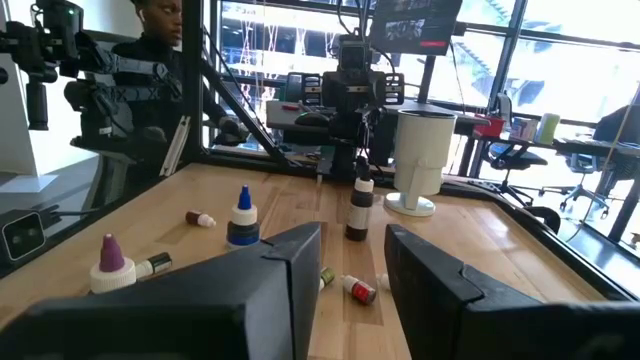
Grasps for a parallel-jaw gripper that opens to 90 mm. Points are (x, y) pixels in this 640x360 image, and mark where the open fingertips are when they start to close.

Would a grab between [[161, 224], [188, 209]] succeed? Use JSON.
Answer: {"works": false, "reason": "misses"}

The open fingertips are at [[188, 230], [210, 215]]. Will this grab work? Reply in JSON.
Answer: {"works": true}

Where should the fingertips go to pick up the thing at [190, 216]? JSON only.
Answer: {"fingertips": [[196, 233], [218, 217]]}

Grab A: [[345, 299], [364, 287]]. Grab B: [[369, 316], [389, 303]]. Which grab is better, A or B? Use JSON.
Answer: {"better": "A", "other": "misses"}

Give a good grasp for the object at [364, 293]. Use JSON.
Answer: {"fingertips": [[338, 303], [368, 282]]}

